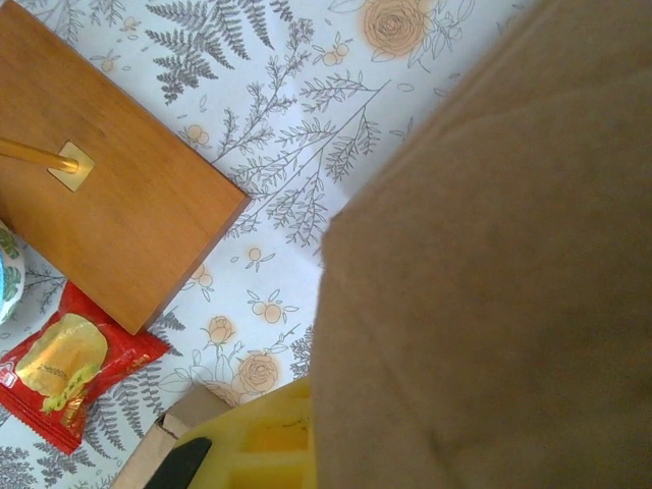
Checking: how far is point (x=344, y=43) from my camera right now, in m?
0.266

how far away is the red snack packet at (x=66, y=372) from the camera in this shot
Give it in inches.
10.2

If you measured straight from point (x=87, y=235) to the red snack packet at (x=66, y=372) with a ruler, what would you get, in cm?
9.1

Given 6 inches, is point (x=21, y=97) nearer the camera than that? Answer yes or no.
No

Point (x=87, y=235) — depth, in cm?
26.2

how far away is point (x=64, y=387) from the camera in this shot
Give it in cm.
26.0

